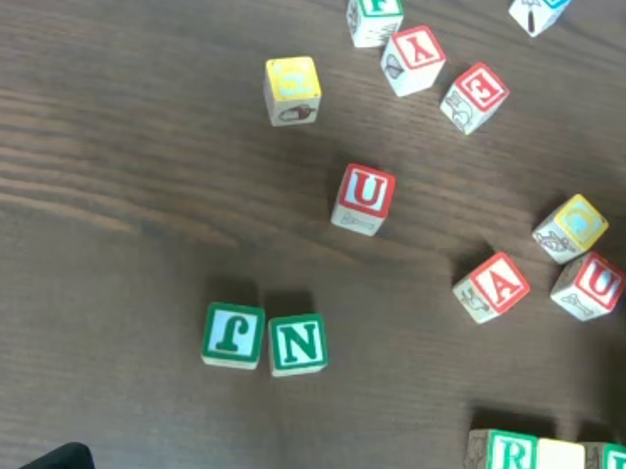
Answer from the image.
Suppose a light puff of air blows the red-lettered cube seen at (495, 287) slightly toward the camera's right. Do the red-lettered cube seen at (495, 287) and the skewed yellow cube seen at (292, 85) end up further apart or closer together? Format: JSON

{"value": "further apart"}

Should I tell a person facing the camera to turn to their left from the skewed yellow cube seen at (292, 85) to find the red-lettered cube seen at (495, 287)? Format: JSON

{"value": "yes"}

